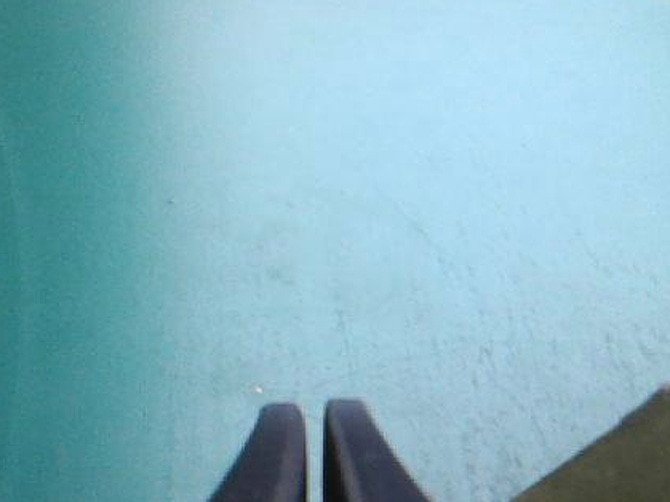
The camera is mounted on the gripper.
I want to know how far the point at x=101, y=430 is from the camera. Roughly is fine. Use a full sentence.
Measured from the camera, the point at x=101, y=430 is 37cm away.

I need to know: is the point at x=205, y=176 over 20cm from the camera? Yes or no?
Yes

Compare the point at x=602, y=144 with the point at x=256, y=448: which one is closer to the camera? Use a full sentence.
The nearer to the camera, of the point at x=602, y=144 and the point at x=256, y=448, is the point at x=256, y=448.

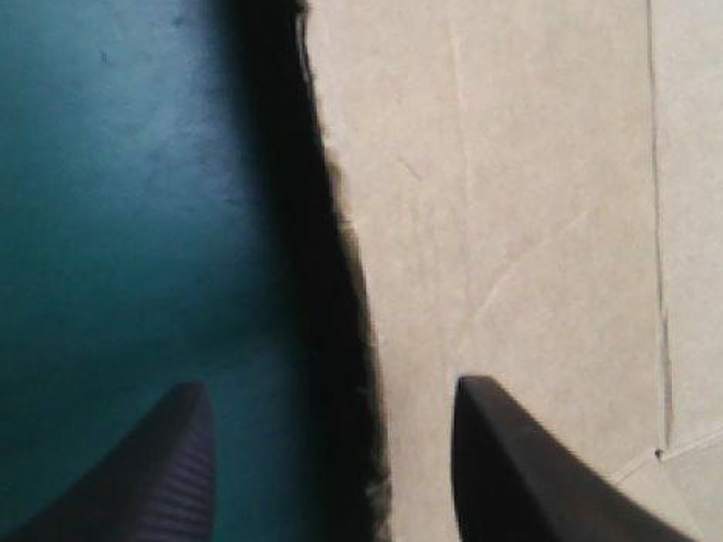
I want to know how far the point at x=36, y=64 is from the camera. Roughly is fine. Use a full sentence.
Measured from the camera, the point at x=36, y=64 is 14cm away.

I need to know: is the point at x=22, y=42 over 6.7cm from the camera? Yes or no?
Yes

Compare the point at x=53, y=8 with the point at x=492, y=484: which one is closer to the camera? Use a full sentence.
The nearer to the camera, of the point at x=53, y=8 and the point at x=492, y=484, is the point at x=492, y=484.

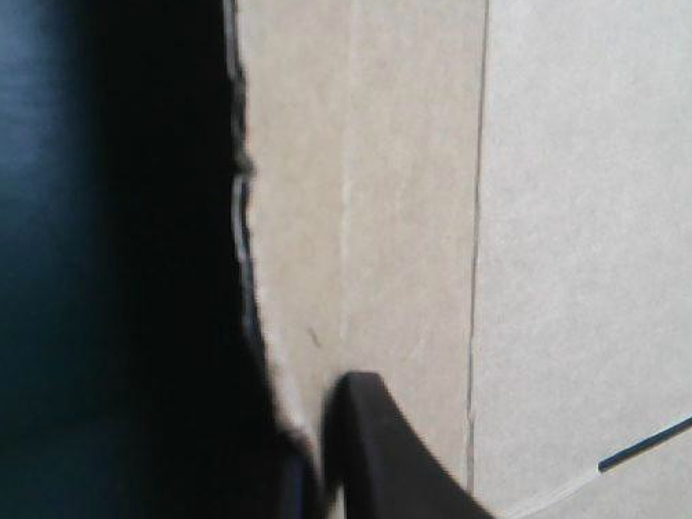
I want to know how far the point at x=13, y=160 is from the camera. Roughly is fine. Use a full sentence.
Measured from the camera, the point at x=13, y=160 is 11cm away.

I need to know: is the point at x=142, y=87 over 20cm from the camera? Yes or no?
No

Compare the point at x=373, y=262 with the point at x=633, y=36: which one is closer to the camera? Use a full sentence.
The nearer to the camera, of the point at x=373, y=262 and the point at x=633, y=36, is the point at x=373, y=262.

